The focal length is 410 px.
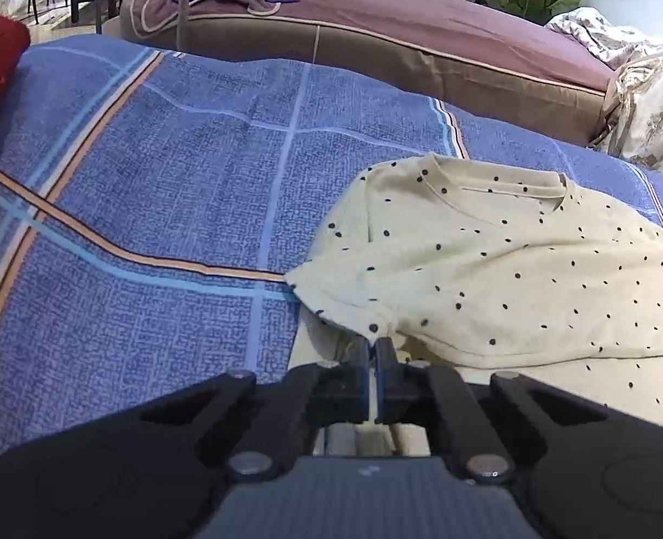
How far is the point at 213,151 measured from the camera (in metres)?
0.286

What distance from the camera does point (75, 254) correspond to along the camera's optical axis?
0.194m

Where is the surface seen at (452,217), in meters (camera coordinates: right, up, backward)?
(0.087, 0.037, -0.280)

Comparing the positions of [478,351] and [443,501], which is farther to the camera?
[478,351]

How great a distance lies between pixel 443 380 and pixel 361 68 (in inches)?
28.84

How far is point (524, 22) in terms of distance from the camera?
3.550 ft

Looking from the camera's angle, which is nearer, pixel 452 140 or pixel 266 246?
pixel 266 246

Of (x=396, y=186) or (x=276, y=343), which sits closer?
(x=276, y=343)

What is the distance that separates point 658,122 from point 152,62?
41.15 inches

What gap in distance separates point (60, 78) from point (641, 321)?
19.76 inches

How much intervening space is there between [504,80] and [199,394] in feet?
2.913

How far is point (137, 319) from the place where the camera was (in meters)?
0.198

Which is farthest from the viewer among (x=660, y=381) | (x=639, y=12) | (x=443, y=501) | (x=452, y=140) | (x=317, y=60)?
(x=639, y=12)

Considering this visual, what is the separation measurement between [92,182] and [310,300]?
0.514 feet

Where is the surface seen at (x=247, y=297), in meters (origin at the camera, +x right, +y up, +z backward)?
(-0.047, -0.016, -0.222)

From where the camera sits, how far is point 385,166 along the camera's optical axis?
291mm

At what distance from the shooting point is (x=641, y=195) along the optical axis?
1.297 ft

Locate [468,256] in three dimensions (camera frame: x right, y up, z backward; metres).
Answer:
(0.091, 0.008, -0.259)

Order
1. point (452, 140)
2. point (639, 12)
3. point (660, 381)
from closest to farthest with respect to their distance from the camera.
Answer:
point (660, 381) < point (452, 140) < point (639, 12)

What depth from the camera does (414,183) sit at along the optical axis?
28.5 centimetres

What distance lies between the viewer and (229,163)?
28.3 cm

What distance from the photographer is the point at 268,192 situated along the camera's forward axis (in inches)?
10.88

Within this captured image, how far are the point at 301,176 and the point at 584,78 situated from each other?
36.43 inches
